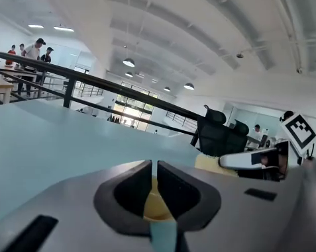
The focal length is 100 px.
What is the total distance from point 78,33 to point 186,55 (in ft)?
13.948

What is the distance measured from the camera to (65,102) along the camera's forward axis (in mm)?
665

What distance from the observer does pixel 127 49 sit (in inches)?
162.35

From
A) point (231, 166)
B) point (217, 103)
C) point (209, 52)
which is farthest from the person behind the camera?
point (217, 103)

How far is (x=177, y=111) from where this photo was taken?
91.7 centimetres

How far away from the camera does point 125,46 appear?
154.19 inches

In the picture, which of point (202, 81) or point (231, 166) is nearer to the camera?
point (231, 166)

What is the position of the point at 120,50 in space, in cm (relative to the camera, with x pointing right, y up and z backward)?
(-200.4, 405.6, -429.4)

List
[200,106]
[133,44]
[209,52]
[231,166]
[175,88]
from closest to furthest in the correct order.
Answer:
[231,166] → [209,52] → [133,44] → [200,106] → [175,88]

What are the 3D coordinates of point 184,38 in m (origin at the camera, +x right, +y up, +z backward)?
(1.025, 3.190, -2.822)

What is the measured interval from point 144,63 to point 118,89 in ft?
17.825

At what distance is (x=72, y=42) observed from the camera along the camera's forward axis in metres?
2.797

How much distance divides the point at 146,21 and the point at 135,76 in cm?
388.9

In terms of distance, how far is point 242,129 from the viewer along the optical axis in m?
1.109

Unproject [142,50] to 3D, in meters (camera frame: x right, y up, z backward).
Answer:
(-0.724, 3.695, -4.006)

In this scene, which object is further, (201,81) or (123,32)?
(201,81)

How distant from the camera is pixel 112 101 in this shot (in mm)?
6406

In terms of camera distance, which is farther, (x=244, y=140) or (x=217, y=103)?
(x=217, y=103)

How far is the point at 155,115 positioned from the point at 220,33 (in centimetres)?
581.0

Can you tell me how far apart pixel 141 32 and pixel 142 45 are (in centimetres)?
71.3

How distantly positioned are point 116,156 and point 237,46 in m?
4.364

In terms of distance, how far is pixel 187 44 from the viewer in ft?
10.117

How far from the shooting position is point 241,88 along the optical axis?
11.106 feet
